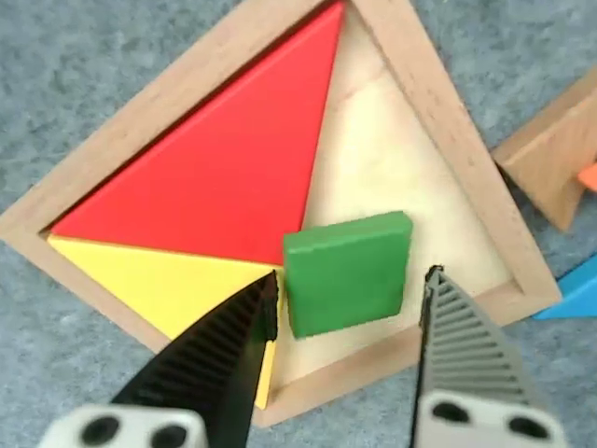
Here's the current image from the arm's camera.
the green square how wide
3.5 centimetres

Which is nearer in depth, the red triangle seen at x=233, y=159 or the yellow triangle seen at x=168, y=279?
The red triangle

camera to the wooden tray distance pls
10.1 centimetres

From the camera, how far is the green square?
11.9 centimetres

